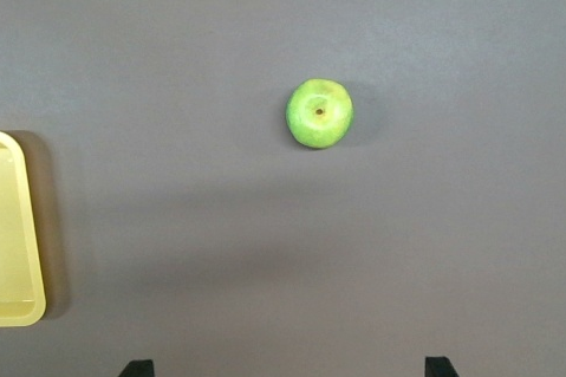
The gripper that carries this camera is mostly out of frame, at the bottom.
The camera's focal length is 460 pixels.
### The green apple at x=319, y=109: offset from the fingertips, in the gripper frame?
Right 1.3 cm, up 12.1 cm, forward 37.2 cm.

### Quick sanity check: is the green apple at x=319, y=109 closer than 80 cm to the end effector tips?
Yes.

